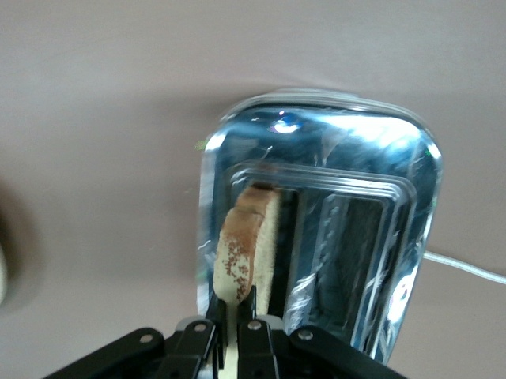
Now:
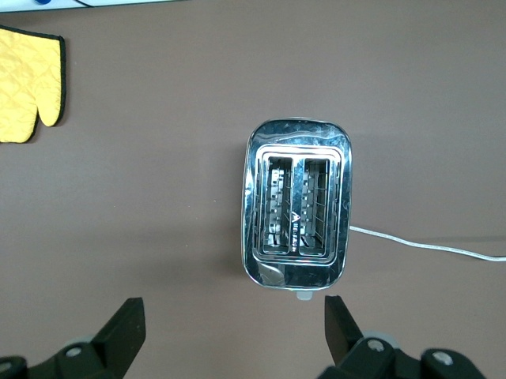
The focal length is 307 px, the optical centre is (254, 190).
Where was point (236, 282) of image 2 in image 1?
hidden
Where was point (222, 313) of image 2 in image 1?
hidden
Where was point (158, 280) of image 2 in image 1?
[124, 282]
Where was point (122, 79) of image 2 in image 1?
out of view
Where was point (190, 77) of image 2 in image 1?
out of view
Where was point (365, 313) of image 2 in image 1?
[397, 349]
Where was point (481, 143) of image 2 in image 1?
out of view
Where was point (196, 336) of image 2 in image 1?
hidden
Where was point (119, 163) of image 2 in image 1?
[49, 124]
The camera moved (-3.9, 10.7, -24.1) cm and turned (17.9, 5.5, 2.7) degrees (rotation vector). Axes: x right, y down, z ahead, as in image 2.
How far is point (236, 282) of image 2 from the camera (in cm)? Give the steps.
In image 1: hidden, so can't triangulate
Depth ≈ 62.6 cm
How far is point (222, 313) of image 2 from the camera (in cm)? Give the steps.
In image 1: hidden, so can't triangulate
Depth ≈ 62.9 cm
